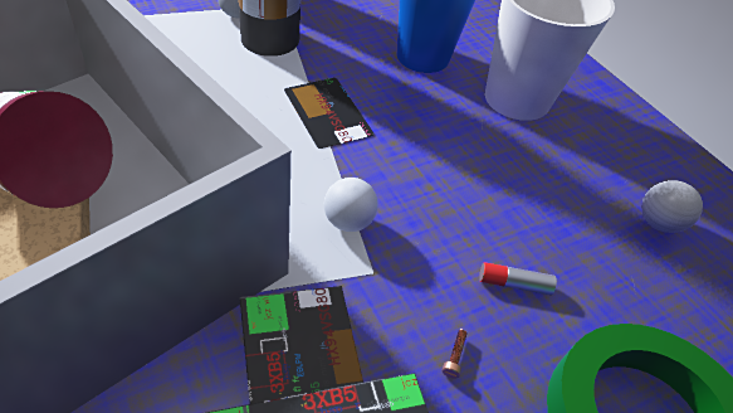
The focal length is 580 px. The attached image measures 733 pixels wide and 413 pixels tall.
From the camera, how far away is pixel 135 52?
1.305ft

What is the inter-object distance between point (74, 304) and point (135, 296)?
35 millimetres

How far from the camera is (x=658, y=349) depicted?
375mm

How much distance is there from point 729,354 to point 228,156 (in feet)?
1.18

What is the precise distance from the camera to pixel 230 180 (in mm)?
296

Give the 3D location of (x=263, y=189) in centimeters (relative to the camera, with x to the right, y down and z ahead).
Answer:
(-5.8, -1.0, 32.0)

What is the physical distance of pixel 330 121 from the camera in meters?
0.52

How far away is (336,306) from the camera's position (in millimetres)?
362

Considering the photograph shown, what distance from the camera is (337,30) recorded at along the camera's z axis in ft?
2.01

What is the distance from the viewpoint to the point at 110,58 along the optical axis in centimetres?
44.9

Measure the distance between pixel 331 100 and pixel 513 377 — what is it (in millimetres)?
291

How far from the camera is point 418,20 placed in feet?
1.76

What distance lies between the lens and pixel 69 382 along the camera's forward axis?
30.2 cm

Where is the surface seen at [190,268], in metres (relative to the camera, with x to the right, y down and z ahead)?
(-0.100, 0.035, 0.317)

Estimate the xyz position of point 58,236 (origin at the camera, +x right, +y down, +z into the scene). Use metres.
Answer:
(-0.206, 0.019, 0.366)
